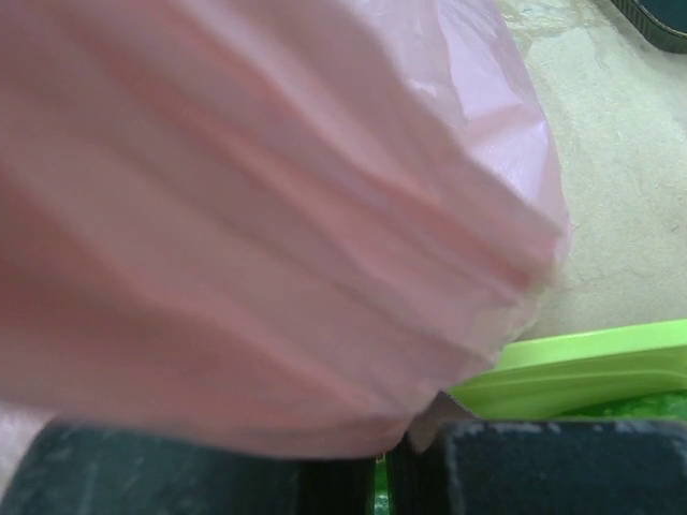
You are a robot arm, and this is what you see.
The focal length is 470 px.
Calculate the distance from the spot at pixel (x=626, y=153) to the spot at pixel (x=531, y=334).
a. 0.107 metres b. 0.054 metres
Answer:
a
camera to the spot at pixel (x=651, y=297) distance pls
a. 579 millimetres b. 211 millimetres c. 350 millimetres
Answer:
b
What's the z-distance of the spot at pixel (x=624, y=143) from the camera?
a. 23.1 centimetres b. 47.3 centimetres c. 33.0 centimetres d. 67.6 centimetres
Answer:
a
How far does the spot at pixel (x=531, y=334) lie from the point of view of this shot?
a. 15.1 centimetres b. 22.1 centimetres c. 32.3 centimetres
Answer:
b
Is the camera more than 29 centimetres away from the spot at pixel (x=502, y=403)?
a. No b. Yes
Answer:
a
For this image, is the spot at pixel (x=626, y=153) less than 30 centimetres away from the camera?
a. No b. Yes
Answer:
b
